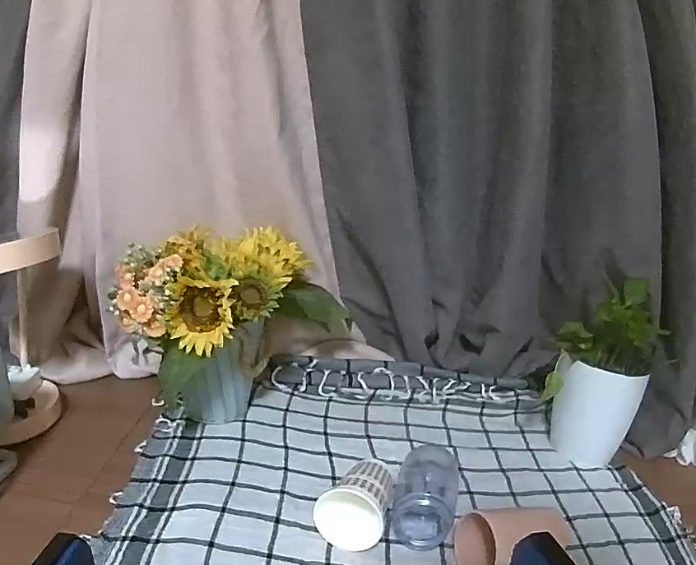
### The spot at (x=522, y=448) is how far from the camera? Use a full sentence.
By my estimate, the spot at (x=522, y=448) is 685 mm from the camera.

### Estimate the distance from the camera to the spot at (x=600, y=209). Use a full sentence.
The distance from the camera to the spot at (x=600, y=209) is 702 mm.

### Work out how far the spot at (x=559, y=157) is from the camera's viewpoint. Use a full sentence.
The range from the camera to the spot at (x=559, y=157) is 738 mm.

### What's the spatial distance between the spot at (x=522, y=448) and the spot at (x=373, y=358)? Use a full sentence.
Taking depth into account, the spot at (x=522, y=448) and the spot at (x=373, y=358) are 294 mm apart.

### Quick one: depth of the spot at (x=373, y=358)? Use a full sentence.
The spot at (x=373, y=358) lies at roughly 852 mm from the camera.

### distance from camera to the spot at (x=614, y=77)? Use a full sentence.
In this image, the depth of the spot at (x=614, y=77) is roughly 634 mm.

